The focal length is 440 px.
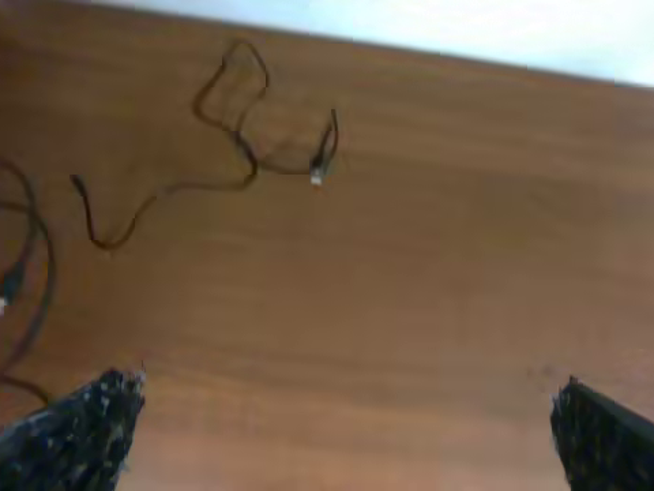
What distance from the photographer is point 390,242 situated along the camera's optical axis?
488mm

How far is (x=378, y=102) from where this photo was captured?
1.747 feet

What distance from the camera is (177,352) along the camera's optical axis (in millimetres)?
455

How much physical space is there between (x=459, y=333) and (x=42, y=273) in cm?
44.0

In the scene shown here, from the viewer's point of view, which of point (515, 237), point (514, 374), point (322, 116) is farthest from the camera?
point (322, 116)

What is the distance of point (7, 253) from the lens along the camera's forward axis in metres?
0.478

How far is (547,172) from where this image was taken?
1.683 feet

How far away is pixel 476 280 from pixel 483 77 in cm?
26.1

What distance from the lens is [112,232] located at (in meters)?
0.486

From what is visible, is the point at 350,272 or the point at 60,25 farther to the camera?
the point at 60,25

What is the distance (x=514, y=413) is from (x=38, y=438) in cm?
46.7

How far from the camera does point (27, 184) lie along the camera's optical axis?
498 millimetres

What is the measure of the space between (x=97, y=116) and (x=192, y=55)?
5.20 inches

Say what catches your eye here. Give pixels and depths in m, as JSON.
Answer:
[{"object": "pale wall", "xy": [598, 33], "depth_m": 0.480}]

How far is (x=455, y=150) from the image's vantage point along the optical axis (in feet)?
1.700

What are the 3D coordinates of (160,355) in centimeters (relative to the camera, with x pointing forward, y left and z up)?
(45.4, 16.7, -11.0)

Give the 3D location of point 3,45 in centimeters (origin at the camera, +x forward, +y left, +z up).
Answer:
(54.2, 38.1, 23.6)

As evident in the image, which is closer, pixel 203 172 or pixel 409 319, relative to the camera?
pixel 409 319
